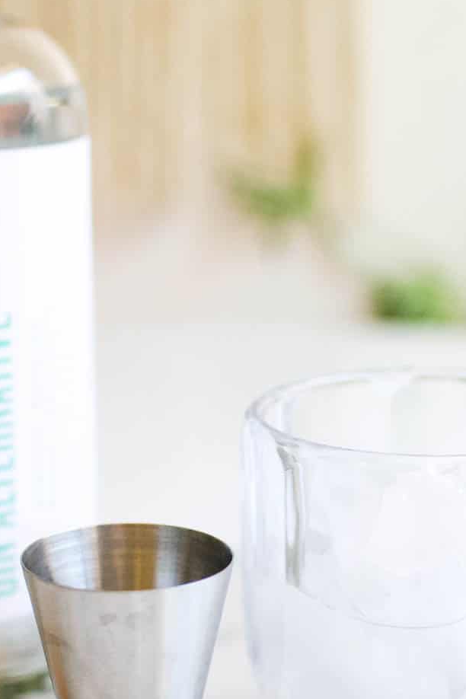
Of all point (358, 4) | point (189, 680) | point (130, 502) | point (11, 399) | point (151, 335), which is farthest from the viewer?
point (358, 4)

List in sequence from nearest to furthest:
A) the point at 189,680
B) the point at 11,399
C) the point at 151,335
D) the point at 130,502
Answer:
the point at 189,680, the point at 11,399, the point at 130,502, the point at 151,335

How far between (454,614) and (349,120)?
200 centimetres

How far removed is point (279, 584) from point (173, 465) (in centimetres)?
40

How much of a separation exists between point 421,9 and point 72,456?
6.38 ft

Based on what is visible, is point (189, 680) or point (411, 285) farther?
point (411, 285)

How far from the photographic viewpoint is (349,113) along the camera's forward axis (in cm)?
235

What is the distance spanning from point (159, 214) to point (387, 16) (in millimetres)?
507

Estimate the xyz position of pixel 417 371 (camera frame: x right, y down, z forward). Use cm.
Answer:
(7, 1, 51)

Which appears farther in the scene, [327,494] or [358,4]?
[358,4]

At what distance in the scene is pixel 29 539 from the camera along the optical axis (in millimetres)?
507

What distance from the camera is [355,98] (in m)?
2.34

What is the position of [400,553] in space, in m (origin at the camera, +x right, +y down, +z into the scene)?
(0.05, 0.06, 0.41)

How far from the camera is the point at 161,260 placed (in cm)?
252

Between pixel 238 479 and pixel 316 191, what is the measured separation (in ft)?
5.49

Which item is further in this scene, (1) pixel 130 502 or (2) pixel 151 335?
(2) pixel 151 335

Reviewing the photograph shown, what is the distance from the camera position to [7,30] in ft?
1.76

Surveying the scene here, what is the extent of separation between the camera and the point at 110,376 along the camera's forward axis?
3.41ft

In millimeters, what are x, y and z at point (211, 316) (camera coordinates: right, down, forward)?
(-38, -58, 2529)

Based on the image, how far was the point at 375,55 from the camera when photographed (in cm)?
237

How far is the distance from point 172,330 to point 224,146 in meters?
1.29

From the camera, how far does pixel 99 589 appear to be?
404mm

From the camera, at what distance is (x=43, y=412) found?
20.0 inches
